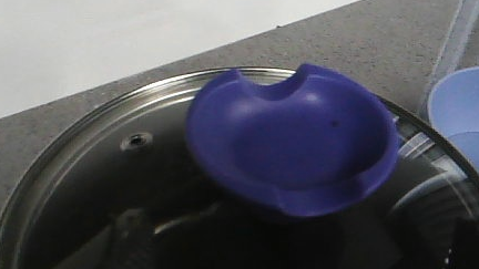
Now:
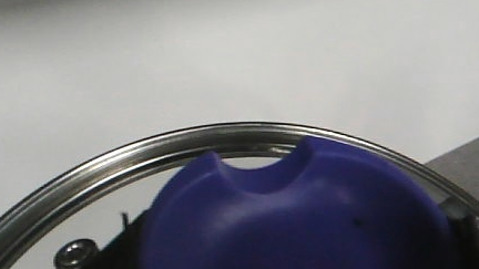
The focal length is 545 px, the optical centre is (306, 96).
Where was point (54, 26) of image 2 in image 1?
out of view
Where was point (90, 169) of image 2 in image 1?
moved
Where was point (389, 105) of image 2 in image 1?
out of view
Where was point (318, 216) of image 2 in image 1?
moved
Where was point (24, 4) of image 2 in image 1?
out of view
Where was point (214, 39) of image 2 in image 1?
out of view
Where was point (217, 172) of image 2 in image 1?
on the gripper
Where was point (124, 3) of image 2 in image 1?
out of view
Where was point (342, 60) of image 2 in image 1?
out of view
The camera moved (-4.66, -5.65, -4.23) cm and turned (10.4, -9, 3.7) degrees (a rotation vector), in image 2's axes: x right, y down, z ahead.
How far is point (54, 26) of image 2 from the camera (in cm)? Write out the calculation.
Same point in image 1: out of view, so can't triangulate
Depth ≈ 31.7 cm
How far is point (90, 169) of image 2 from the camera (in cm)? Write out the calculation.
Same point in image 1: it moved, so can't triangulate
Depth ≈ 17.4 cm
